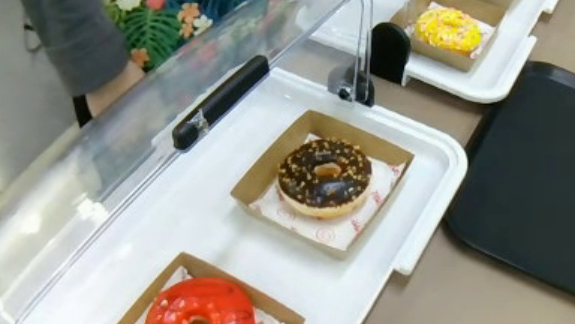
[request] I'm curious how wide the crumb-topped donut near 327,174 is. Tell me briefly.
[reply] Best guess: 9.1 centimeters.
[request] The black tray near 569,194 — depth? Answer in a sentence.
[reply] It's 58.7 centimeters away.
